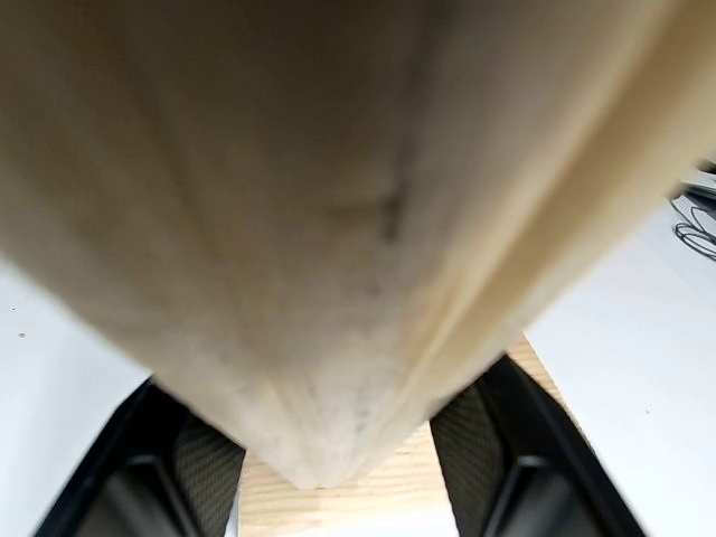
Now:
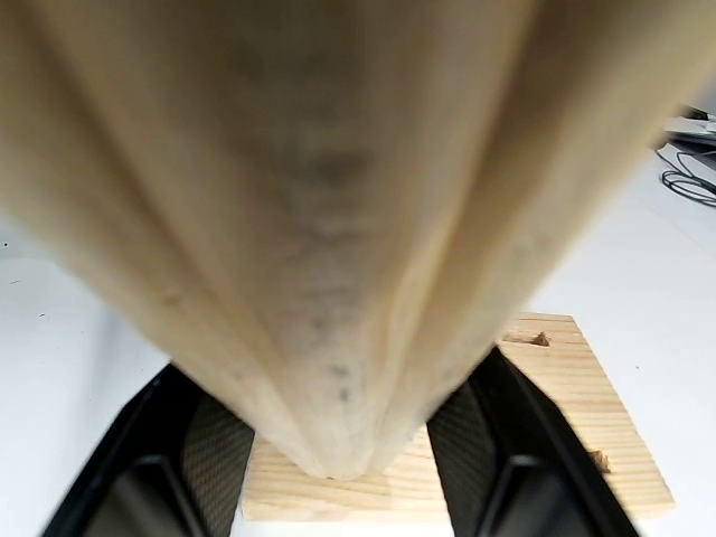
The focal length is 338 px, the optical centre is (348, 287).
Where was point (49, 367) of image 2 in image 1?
[112, 358]
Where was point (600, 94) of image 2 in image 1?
out of view
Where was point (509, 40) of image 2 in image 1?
out of view
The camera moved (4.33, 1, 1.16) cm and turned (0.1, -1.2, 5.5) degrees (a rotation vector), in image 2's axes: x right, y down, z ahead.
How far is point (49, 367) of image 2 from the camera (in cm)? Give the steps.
Match in image 1: (112, 358)
Lens distortion: small
Corrected for the turn = (112, 358) rotated by (-0.1, 1.2, -5.5) degrees = (130, 379)
Parallax in x = 130 − 49 = 81 px
Pixels from centre = 130 − 348 = -218 px
Depth = (focal length × move right − pixels from centre × move ahead) / parallax = (338 × 4.33 − (-218) × 1.16) / 81 = (1463.54 − (-252.88)) / 81 = 1716.42 / 81 = 21.2 cm
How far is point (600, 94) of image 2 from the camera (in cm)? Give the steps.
Match in image 1: out of view, so can't triangulate
Depth by eye ≈ 4.6 cm
